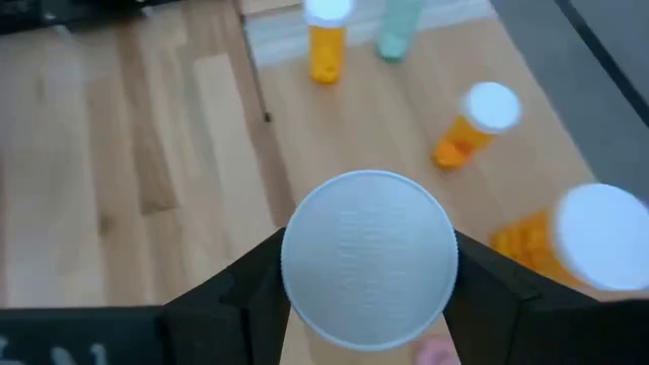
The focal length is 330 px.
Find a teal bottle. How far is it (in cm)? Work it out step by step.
Pixel: (395, 40)
Endpoints: (383, 23), (415, 33)
Size in pixels = sqrt((415 - 383)**2 + (33 - 23)**2) = 34 px
Real size ~ 2.2 cm
Depth = focal length * real size / size in pixels = 330 * 2.2 / 34 = 21.4 cm
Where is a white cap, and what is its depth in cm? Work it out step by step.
Pixel: (370, 244)
Endpoints: (306, 322), (432, 196)
Size in pixels = sqrt((432 - 306)**2 + (322 - 196)**2) = 178 px
Real size ~ 4.5 cm
Depth = focal length * real size / size in pixels = 330 * 4.5 / 178 = 8.3 cm
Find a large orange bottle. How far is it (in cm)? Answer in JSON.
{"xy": [328, 61], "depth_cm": 21.3}
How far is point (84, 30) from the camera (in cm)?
41.9
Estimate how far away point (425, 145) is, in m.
0.22
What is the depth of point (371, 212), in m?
0.08
